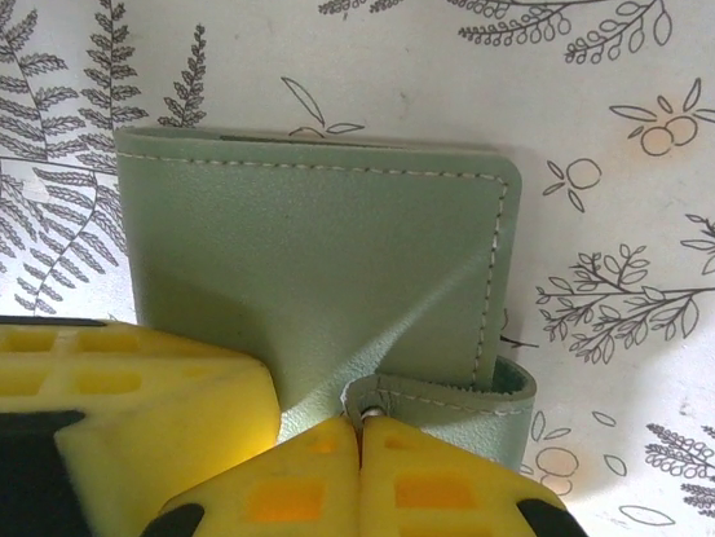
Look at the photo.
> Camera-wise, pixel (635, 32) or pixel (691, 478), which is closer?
Pixel (635, 32) is closer to the camera.
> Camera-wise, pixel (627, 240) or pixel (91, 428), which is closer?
Pixel (91, 428) is closer to the camera.
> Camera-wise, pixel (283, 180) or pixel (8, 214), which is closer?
Pixel (283, 180) is closer to the camera.
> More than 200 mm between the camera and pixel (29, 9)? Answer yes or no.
No.
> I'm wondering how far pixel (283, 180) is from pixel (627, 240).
The distance is about 64 mm.
